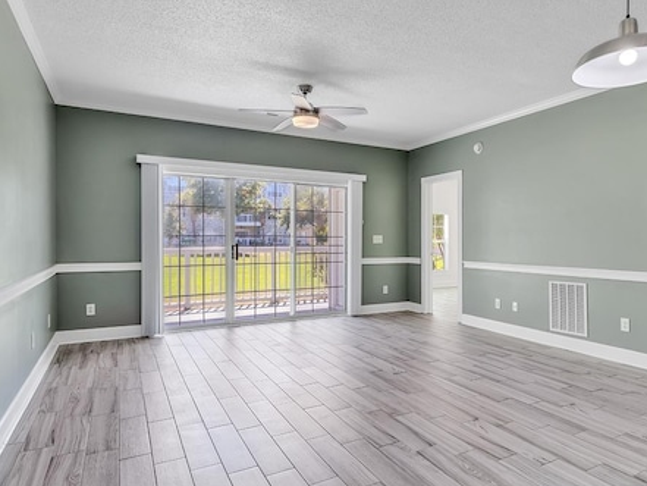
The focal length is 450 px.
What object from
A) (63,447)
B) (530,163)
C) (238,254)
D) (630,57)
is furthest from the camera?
(238,254)

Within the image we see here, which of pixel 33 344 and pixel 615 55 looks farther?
pixel 33 344

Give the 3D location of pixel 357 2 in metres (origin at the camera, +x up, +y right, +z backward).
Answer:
(1.55, 0.23, -2.87)

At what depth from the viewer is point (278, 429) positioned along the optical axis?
9.37 ft

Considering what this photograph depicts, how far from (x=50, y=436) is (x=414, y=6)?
11.6 feet

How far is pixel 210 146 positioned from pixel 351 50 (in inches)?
118

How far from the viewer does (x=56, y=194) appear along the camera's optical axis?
5406 millimetres

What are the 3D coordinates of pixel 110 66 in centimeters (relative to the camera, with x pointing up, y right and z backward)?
(158, -188, -426)

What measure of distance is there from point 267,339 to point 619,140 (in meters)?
4.29

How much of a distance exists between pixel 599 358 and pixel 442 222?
7.24 metres

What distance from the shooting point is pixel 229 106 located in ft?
17.5

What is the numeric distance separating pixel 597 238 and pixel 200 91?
4373 millimetres

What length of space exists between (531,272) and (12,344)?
15.9 feet

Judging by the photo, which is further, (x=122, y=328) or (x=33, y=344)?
(x=122, y=328)

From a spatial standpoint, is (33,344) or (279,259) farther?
(279,259)

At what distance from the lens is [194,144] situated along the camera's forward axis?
6028 mm

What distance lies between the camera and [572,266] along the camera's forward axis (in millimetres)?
4521

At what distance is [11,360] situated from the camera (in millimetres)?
3176

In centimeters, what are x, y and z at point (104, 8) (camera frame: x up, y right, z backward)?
(156, -143, -316)

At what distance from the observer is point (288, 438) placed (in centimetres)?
273

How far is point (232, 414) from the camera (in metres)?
3.14

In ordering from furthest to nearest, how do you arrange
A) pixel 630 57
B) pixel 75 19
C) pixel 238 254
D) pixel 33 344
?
pixel 238 254 > pixel 33 344 > pixel 75 19 > pixel 630 57

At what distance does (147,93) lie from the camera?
4996 millimetres
